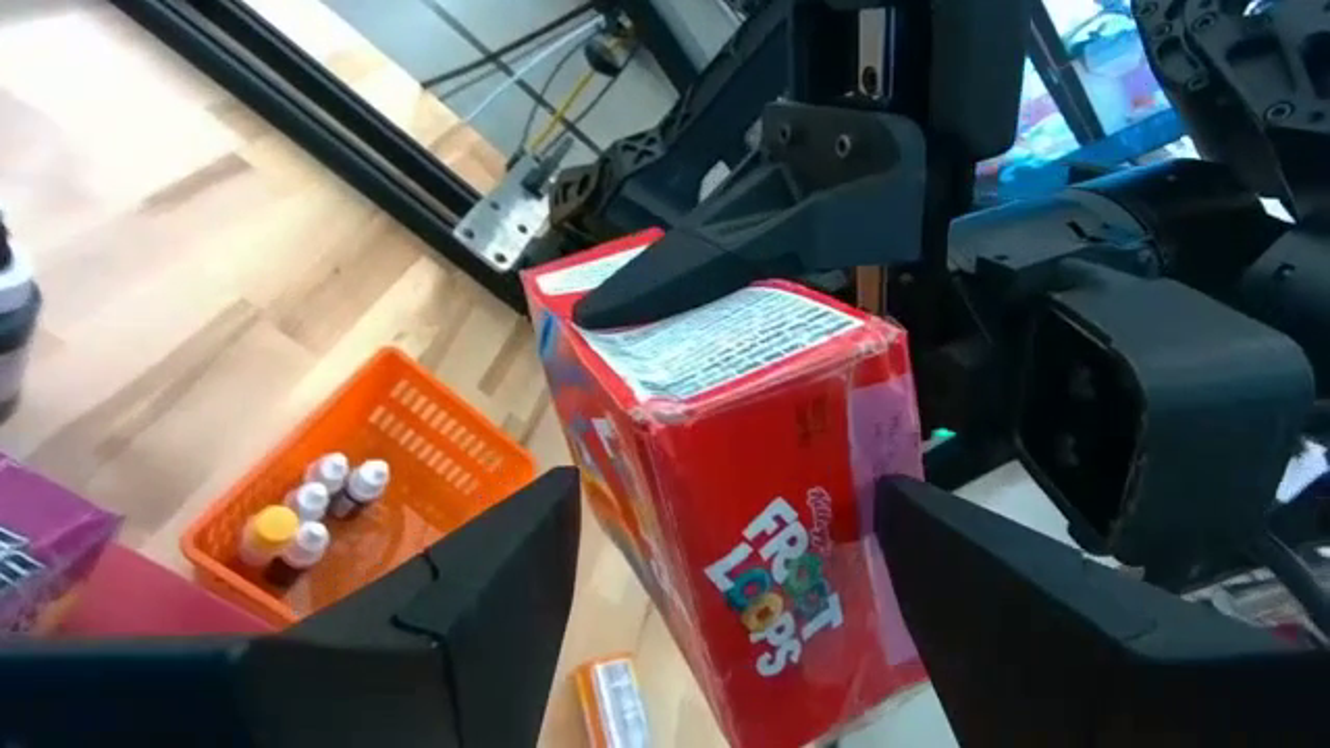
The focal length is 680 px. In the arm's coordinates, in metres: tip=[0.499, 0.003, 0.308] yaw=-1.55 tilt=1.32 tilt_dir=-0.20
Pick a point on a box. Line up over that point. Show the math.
Box: at (780, 518)
Where the gripper would land: (733, 498)
Error right in the image ≈ 0.001 m
Error up in the image ≈ -0.009 m
Image right, in the arm's axes = (cos(yaw), sin(yaw)) = (cos(-1.55), sin(-1.55)) = (0.021, -1.000)
Image up, in the arm's axes = (-sin(yaw), cos(yaw)) = (1.000, 0.021)
Move = error right * image right + error up * image up = 0.001 * (0.021, -1.000) + (-0.009) * (1.000, 0.021) = (-0.009, -0.001) m
Goal = tip + move = (0.499, 0.003) + (-0.009, -0.001) = (0.490, 0.002) m
Distance to move = sqrt((-0.009)^2 + (-0.001)^2) = 0.009 m
Lined up before moving (within 0.02 m)? 0.009 < 0.02, so yes
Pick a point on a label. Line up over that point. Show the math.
Label: at (759, 331)
Where the gripper would land: (733, 498)
Error right in the image ≈ -0.009 m, ignoring height (the point only appears right of the landing spot because of the viewpoint)
Error up in the image ≈ 0.020 m
Image right, in the arm's axes = (cos(yaw), sin(yaw)) = (cos(-1.55), sin(-1.55)) = (0.021, -1.000)
Image up, in the arm's axes = (-sin(yaw), cos(yaw)) = (1.000, 0.021)
Move = error right * image right + error up * image up = -0.009 * (0.021, -1.000) + 0.020 * (1.000, 0.021) = (0.020, 0.009) m
Goal = tip + move = (0.499, 0.003) + (0.020, 0.009) = (0.519, 0.012) m
Distance to move = sqrt(0.020^2 + 0.009^2) = 0.022 m
Lined up before moving (within 0.02 m)? 0.022 >= 0.02, so no
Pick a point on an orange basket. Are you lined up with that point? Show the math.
Orange basket: at (433, 451)
Where the gripper would land: (733, 498)
Error right in the image ≈ 0.016 m, ignoring height (the point only appears left of the landing spot because of the viewpoint)
Error up in the image ≈ 0.213 m
Image right, in the arm's axes = (cos(yaw), sin(yaw)) = (cos(-1.55), sin(-1.55)) = (0.021, -1.000)
Image up, in the arm's axes = (-sin(yaw), cos(yaw)) = (1.000, 0.021)
Move = error right * image right + error up * image up = 0.016 * (0.021, -1.000) + 0.213 * (1.000, 0.021) = (0.213, -0.012) m
Goal = tip + move = (0.499, 0.003) + (0.213, -0.012) = (0.712, -0.009) m
Distance to move = sqrt(0.213^2 + (-0.012)^2) = 0.213 m
Lined up (within 0.02 m)? 0.213 >= 0.02, so no
